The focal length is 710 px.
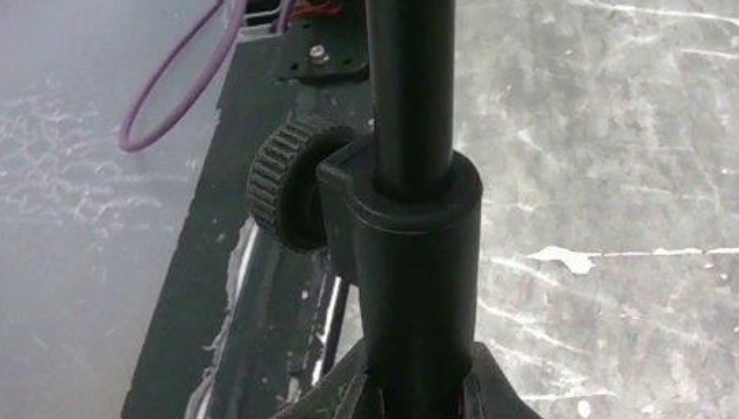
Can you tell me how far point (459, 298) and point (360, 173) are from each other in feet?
0.078

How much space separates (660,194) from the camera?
372 millimetres

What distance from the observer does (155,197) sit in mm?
500

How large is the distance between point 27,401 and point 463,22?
14.53 inches

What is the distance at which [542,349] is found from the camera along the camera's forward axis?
34.7 cm

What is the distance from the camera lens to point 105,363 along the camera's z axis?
0.435 meters

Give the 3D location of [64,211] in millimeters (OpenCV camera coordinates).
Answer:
(-211, 2, 525)

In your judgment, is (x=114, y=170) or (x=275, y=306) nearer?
(x=275, y=306)

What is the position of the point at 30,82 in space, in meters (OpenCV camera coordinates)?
(-0.277, -0.102, 0.629)

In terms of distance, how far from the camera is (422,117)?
0.304ft

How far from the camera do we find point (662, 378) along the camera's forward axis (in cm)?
31.7

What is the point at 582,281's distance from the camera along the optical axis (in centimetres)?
36.0

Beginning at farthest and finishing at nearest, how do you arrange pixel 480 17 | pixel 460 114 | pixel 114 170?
1. pixel 114 170
2. pixel 480 17
3. pixel 460 114

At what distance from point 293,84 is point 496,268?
21.7cm

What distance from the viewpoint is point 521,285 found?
1.219ft

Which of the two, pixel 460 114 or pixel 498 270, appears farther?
pixel 460 114

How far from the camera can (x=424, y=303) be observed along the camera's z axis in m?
0.105

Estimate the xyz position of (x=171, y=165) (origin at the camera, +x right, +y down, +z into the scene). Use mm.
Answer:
(-135, -29, 513)

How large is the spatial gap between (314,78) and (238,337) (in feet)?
0.635

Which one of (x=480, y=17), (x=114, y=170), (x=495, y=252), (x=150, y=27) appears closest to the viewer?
(x=495, y=252)

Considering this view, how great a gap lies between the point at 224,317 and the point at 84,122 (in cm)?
23.9

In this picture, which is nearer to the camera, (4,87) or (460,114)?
(460,114)

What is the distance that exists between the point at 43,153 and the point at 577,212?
1.330ft
